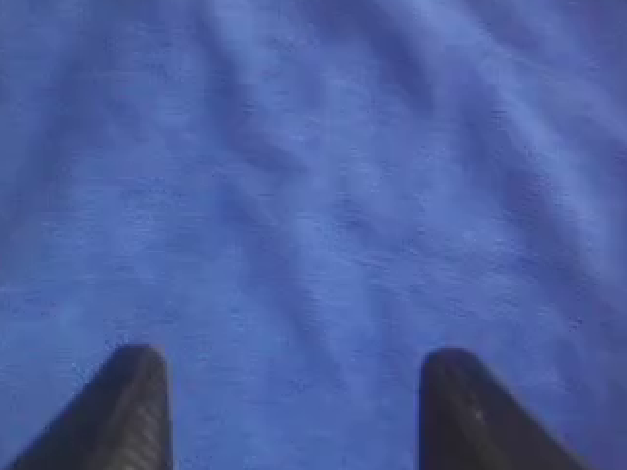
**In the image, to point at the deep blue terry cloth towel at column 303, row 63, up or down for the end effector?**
up

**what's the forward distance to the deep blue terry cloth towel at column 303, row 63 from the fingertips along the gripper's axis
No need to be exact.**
~5 in

